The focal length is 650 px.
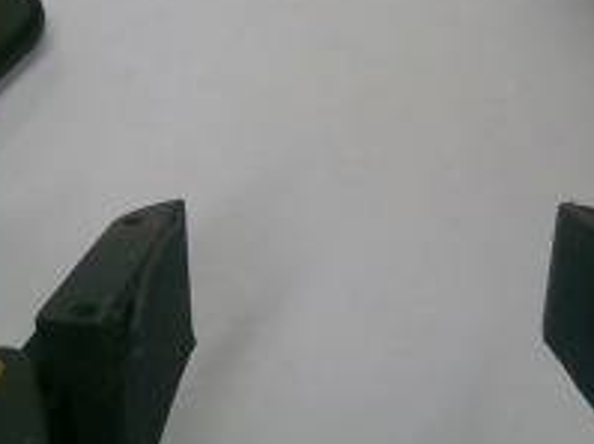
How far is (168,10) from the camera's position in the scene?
7.99 inches

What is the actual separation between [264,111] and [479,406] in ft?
0.346

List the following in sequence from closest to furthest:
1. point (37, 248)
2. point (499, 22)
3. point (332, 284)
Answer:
point (37, 248) < point (332, 284) < point (499, 22)

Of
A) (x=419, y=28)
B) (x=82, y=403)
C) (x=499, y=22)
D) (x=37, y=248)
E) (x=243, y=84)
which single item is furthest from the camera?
(x=499, y=22)

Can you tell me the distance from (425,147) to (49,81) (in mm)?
117

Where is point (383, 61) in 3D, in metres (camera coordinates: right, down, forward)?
(0.030, -0.056, 0.228)

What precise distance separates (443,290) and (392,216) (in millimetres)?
27

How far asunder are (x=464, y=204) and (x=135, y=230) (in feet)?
0.457

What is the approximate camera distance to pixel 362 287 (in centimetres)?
18.0

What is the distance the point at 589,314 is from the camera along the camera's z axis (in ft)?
0.305

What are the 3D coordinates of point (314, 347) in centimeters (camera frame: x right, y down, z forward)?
(0.5, 3.2, 16.6)

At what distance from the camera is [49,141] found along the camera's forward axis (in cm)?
16.7

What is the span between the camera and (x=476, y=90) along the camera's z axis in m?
0.239

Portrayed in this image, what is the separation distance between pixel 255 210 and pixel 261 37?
0.065 m

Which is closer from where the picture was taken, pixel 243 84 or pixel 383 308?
pixel 383 308

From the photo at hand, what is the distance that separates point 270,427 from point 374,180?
0.276 feet

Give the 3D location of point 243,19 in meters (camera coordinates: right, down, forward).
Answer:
(-0.017, -0.066, 0.213)

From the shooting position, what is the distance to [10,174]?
0.159m

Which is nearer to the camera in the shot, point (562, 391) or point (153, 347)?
point (153, 347)

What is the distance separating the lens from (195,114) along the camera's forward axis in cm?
18.8

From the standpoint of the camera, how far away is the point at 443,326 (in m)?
0.183

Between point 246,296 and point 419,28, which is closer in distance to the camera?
point 246,296

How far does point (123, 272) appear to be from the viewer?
8.1 cm
